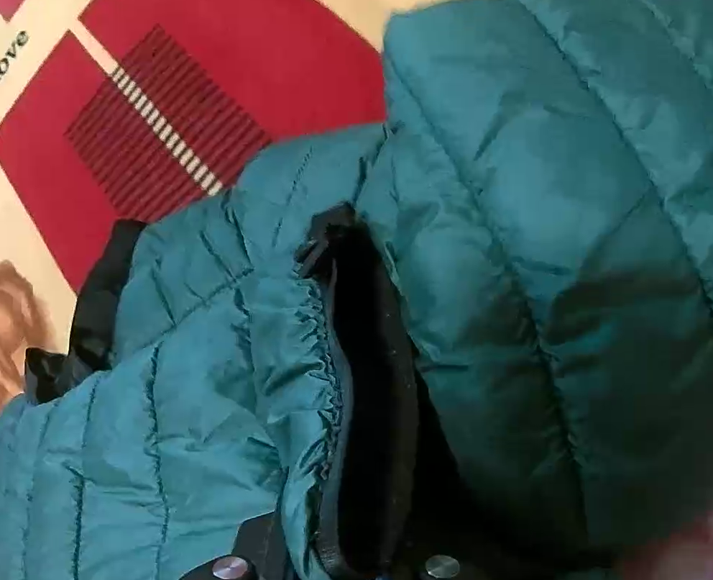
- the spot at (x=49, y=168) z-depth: 28.9cm.
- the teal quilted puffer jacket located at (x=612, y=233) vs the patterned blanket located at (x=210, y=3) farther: The patterned blanket.
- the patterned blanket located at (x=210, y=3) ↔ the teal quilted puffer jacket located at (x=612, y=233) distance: 29.6cm.
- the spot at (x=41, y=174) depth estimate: 29.1cm.
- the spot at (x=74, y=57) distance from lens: 27.1cm.
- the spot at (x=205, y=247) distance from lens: 21.6cm.
